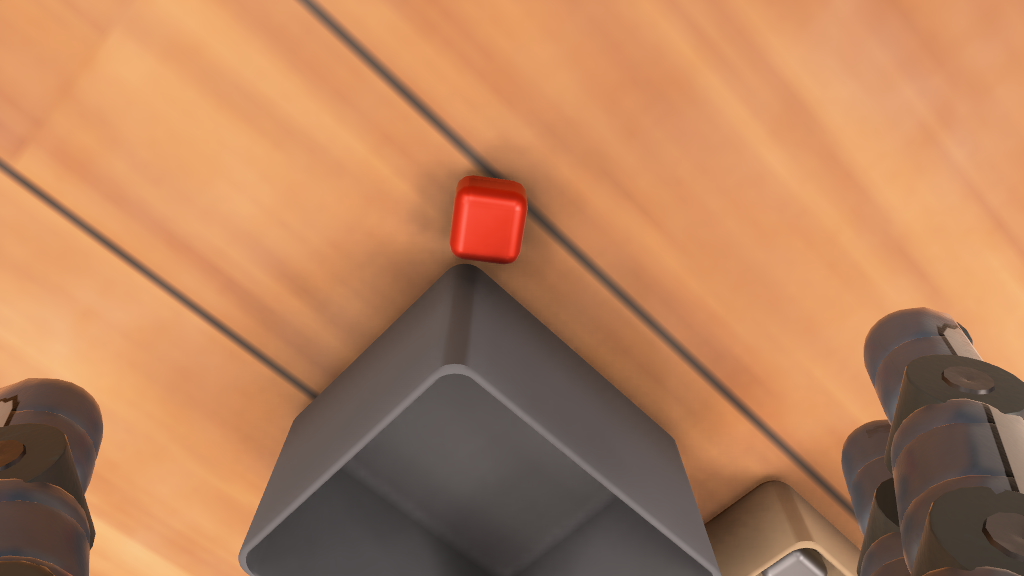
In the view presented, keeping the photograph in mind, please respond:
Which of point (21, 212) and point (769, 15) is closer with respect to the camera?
point (769, 15)

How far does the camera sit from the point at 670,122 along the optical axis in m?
0.298

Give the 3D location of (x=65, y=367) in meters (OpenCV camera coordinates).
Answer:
(-0.197, 0.035, 0.340)

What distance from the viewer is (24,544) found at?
0.268ft

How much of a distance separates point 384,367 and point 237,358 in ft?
0.291

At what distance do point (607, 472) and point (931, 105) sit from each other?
0.618 ft

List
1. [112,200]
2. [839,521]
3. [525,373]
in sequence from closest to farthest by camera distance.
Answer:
[525,373] → [112,200] → [839,521]

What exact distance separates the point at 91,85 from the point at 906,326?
0.291m

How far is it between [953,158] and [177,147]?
0.305 metres

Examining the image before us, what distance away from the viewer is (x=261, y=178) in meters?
0.305

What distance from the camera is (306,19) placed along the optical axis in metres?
0.279

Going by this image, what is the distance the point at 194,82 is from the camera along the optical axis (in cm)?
28.8

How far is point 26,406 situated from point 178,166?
217 mm

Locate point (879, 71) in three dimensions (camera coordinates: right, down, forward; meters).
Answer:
(0.139, -0.082, 0.291)

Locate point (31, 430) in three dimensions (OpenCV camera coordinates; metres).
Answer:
(-0.062, 0.018, 0.100)

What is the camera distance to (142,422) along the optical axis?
353 millimetres

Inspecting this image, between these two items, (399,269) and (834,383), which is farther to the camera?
(834,383)

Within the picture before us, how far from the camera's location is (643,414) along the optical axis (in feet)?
1.128

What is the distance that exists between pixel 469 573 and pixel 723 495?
129 mm

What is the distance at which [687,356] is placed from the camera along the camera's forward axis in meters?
0.343

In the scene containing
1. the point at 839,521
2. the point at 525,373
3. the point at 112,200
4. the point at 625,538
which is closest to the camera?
the point at 525,373

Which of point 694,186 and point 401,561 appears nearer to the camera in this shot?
point 694,186

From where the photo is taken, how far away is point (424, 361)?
0.844 feet
